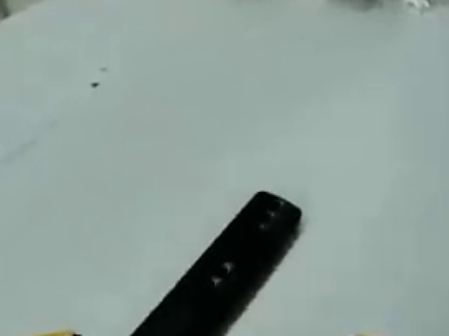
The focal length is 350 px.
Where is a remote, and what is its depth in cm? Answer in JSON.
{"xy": [208, 292], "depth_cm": 19.5}
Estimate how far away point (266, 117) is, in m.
0.309
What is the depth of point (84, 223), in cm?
25.3
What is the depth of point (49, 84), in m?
0.412
